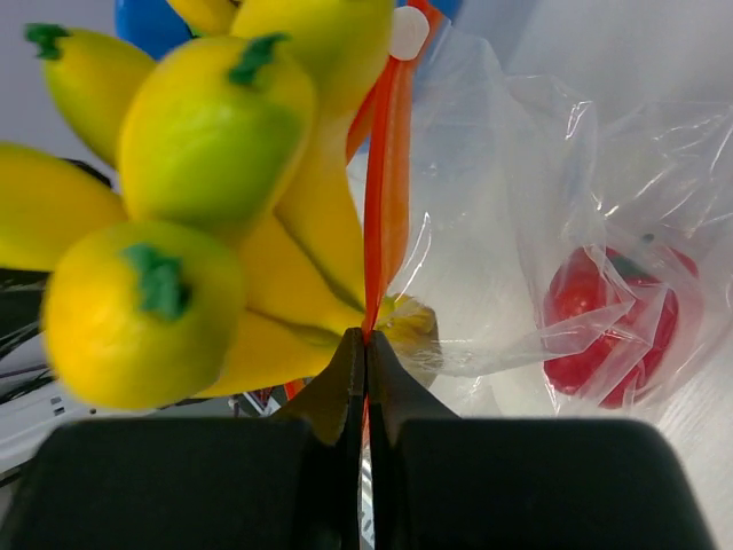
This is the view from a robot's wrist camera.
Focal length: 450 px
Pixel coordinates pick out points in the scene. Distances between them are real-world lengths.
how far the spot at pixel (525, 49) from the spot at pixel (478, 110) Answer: 0.050 meters.
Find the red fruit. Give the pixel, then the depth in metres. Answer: (607, 321), 0.278 meters
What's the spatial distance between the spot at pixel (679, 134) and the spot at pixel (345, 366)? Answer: 0.269 meters.
